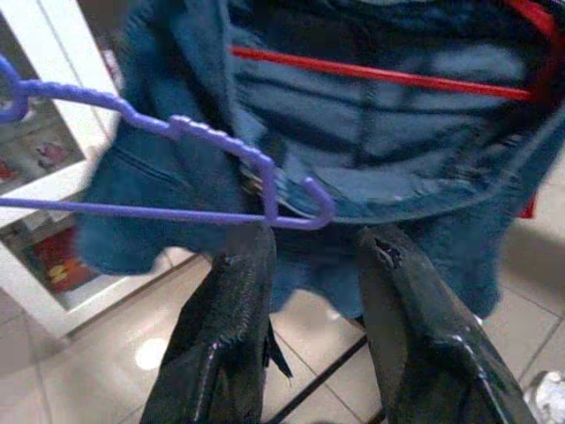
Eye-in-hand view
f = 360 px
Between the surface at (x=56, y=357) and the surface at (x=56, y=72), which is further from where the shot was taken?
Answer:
The surface at (x=56, y=357).
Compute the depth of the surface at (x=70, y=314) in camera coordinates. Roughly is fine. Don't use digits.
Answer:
Ninety-six centimetres.
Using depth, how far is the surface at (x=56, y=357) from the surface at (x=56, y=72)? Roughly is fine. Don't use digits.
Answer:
Seventy-five centimetres.
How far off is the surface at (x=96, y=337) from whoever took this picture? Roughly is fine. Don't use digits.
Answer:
One hundred one centimetres.
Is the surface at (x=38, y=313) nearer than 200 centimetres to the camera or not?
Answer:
Yep.
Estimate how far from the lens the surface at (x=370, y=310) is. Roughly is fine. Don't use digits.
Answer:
Eight centimetres.
